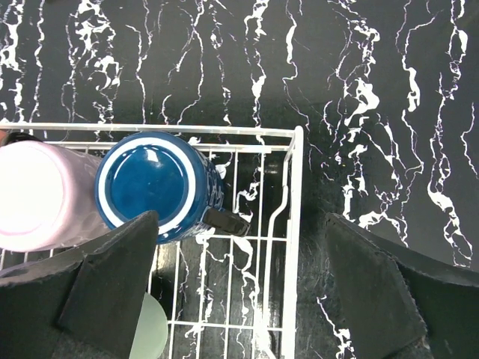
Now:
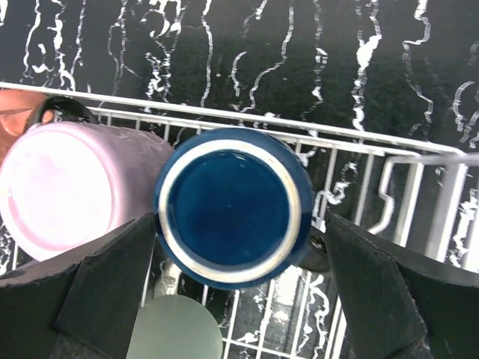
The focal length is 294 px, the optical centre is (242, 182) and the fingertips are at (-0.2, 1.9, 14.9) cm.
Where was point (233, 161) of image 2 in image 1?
[150, 152]
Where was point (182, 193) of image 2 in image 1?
[115, 179]
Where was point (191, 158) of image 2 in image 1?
[120, 153]
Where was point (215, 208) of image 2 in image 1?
[139, 186]
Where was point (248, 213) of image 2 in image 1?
[163, 186]
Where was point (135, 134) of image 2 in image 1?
[84, 154]
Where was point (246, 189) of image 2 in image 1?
[159, 170]
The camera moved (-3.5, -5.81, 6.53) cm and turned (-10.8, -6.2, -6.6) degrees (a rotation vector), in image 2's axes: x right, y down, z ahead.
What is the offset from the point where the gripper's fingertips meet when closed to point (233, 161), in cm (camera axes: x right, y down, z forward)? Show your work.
In image 1: (150, 152)
Lens distortion: small
Without the rotation = (150, 152) rotated by (10.8, 6.2, 6.6) degrees = (188, 87)
Shift in y = 87 − 161 = -74 px
Pixels from centre = 87 − 182 = -95 px
Depth = (focal length × move down − pixels from centre × move ahead) ÷ shift = (294 × (-5.81) − (-95) × 6.53) ÷ (-74) = (-1708.14 − (-620.35)) ÷ (-74) = -1087.79 ÷ (-74) = 14.7 cm
Right of the camera = (x − centre x) × depth ÷ focal length = (233 − 242) × 14.7 ÷ 294 = -0.4 cm
Down from the camera = (y − centre y) × depth ÷ focal length = (161 − 182) × 14.7 ÷ 294 = -1.1 cm
From the fingertips = (right, down, depth) − fingertips = (-0.4, -1.1, 14.7) − (-0.2, 1.9, 14.9) = (-0.2, -3.0, -0.2) cm
Would closing now pinch that exact spot? no
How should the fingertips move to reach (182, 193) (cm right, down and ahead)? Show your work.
In image 1: (115, 179)
Lens distortion: small
Without the rotation = (115, 179) rotated by (10.8, 6.2, 6.6) degrees = (153, 111)
Shift in y = 111 − 193 = -82 px
Pixels from centre = 111 − 182 = -71 px
Depth = (focal length × move down − pixels from centre × move ahead) ÷ shift = (294 × (-5.81) − (-71) × 6.53) ÷ (-82) = (-1708.14 − (-463.63)) ÷ (-82) = -1244.51 ÷ (-82) = 15.2 cm
Right of the camera = (x − centre x) × depth ÷ focal length = (182 − 242) × 15.2 ÷ 294 = -3.1 cm
Down from the camera = (y − centre y) × depth ÷ focal length = (193 − 182) × 15.2 ÷ 294 = 0.6 cm
From the fingertips = (right, down, depth) − fingertips = (-3.1, 0.6, 15.2) − (-0.2, 1.9, 14.9) = (-2.9, -1.3, 0.3) cm
Would closing now pinch that exact spot? maybe
